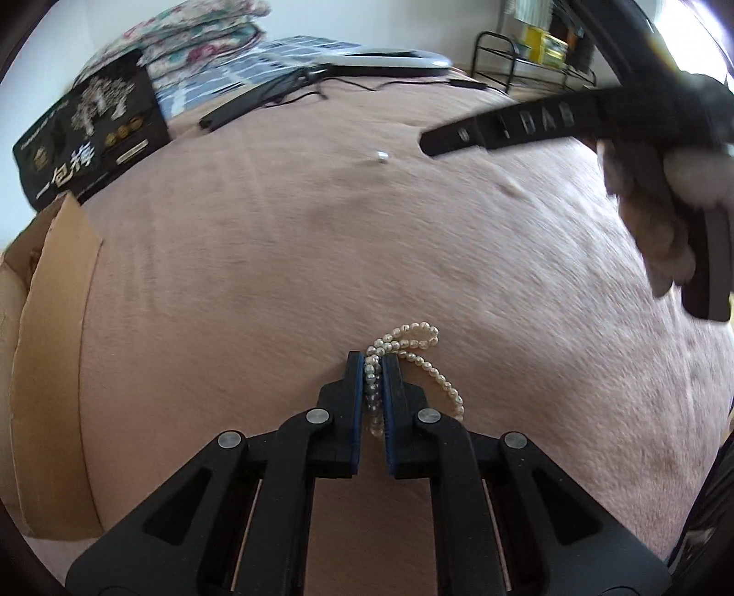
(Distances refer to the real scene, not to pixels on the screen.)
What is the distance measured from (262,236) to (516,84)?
218.6cm

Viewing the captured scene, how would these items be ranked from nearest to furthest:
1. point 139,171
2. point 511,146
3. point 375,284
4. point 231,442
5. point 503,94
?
point 231,442
point 511,146
point 375,284
point 139,171
point 503,94

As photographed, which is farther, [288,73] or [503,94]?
[503,94]

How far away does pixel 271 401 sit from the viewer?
0.11 metres

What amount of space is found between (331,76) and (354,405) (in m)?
0.47

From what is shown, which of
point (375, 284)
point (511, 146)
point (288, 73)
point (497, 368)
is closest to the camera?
point (511, 146)

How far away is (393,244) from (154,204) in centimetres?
21.2

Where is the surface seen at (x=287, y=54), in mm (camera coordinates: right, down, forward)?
(-238, -695, 595)

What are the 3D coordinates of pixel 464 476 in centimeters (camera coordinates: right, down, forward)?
(2.1, 4.1, 5.0)

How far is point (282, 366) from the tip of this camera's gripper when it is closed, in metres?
0.04

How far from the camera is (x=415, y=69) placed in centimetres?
33.9

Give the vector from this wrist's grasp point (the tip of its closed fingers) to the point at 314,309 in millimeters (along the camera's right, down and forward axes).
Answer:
(-26, -25, 6)

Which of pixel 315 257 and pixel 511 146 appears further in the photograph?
pixel 315 257

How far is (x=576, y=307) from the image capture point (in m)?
0.14

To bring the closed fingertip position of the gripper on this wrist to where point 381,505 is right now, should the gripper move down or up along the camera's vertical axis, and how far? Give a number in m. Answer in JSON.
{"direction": "down", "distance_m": 0.051}

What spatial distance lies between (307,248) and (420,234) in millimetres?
66

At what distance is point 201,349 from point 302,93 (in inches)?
13.80

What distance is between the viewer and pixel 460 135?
0.13 m

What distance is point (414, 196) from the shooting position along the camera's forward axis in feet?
0.59

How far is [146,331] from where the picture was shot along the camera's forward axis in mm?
127

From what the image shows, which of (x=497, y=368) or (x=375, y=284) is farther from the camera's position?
(x=375, y=284)

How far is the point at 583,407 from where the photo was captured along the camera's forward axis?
0.343ft

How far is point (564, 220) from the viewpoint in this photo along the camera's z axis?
0.17m

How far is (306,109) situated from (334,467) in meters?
0.34

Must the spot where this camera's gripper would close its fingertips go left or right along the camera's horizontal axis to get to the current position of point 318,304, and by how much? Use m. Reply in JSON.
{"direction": "left", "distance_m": 0.024}

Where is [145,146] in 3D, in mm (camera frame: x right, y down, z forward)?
(-285, -182, 241)

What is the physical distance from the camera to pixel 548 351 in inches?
4.82
